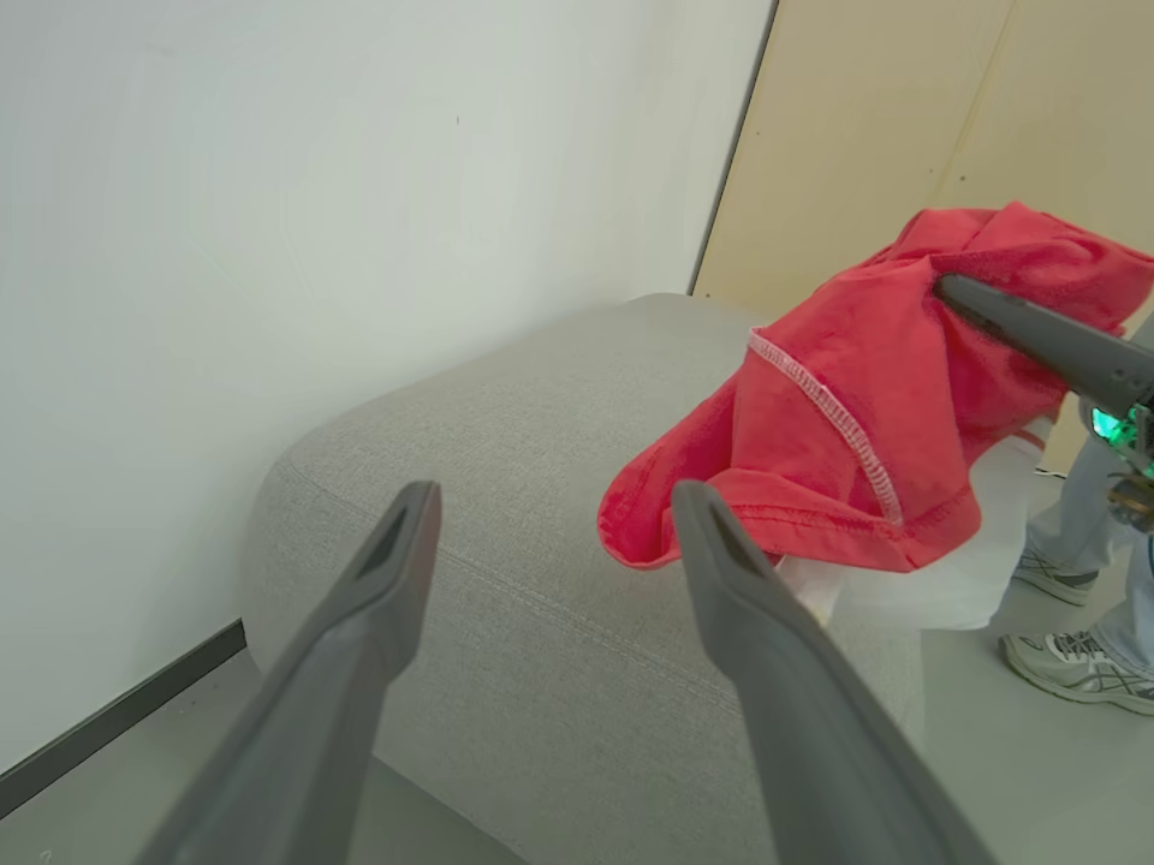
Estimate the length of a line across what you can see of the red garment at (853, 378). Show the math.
Physical span ≈ 8.8 cm
Opposite edges: (786, 314), (969, 488)
Span in pixels = sqrt((969 - 786)^2 + (488 - 314)^2) = 253 px
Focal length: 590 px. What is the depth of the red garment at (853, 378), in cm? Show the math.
Depth = focal length * physical span / span in pixels = 590 * 8.8 / 253 = 20.5 cm
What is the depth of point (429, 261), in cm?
70.5
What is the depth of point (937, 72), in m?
1.297
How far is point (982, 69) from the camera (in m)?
1.264
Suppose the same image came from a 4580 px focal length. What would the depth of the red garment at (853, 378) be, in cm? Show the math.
Depth = focal length * physical span / span in pixels = 4580 * 8.8 / 253 = 159.3 cm
